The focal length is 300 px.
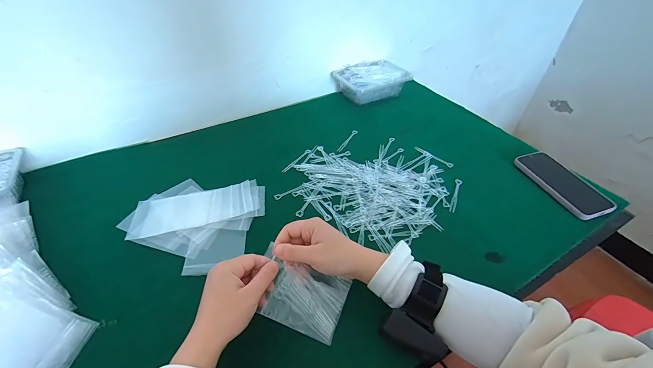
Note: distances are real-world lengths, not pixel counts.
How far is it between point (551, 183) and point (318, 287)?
45.2 centimetres

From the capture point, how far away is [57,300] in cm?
35.4

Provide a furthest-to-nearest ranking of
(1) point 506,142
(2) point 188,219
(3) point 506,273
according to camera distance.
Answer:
(1) point 506,142
(2) point 188,219
(3) point 506,273

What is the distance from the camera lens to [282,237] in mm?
384

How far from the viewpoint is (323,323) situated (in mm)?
359

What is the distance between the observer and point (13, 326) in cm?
31.8

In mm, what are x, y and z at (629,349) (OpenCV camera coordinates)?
(266, 144, 259)

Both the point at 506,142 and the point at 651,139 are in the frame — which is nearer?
the point at 506,142

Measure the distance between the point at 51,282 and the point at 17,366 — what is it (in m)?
0.096

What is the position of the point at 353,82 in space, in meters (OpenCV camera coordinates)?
(0.065, -0.244, 0.711)

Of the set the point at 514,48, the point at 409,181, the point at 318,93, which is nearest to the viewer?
the point at 409,181

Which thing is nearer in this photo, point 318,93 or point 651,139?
point 318,93

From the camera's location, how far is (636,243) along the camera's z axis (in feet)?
3.859

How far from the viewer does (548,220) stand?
1.604 feet

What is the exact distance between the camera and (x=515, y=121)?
143.5 cm

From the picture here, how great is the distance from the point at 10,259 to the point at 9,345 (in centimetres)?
10.0

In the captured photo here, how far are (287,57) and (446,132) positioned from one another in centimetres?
40.7

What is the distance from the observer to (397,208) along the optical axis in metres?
0.494

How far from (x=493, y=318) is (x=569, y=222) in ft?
0.923

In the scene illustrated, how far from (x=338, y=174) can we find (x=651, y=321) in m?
0.775

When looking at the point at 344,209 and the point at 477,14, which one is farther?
the point at 477,14

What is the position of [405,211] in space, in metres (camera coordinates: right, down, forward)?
(0.131, 0.045, 0.493)

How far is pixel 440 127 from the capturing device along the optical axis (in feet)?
2.274
